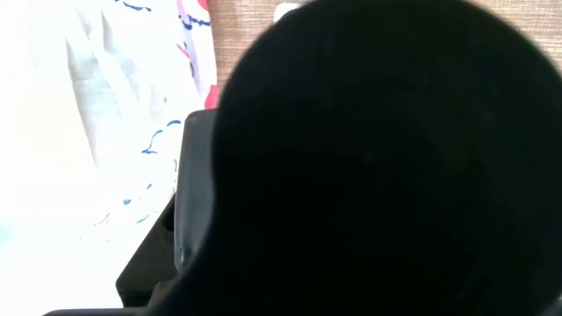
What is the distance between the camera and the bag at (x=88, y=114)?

Maybe 28.6 centimetres.

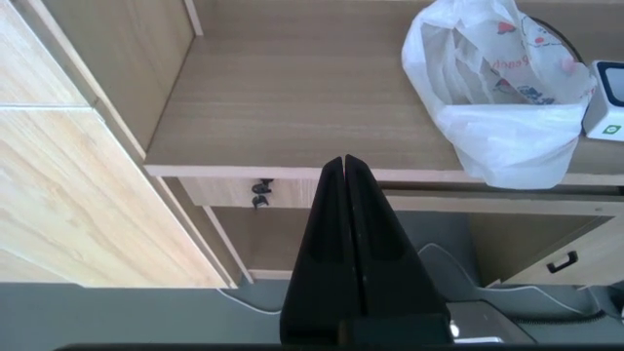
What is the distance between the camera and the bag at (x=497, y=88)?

Maybe 55.5 centimetres.

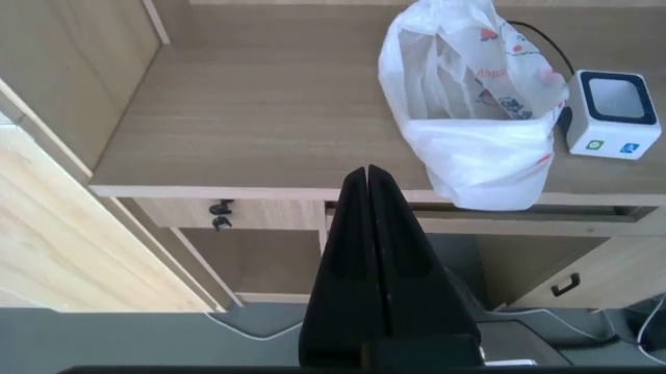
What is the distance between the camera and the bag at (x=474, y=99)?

Maybe 55.1 centimetres.

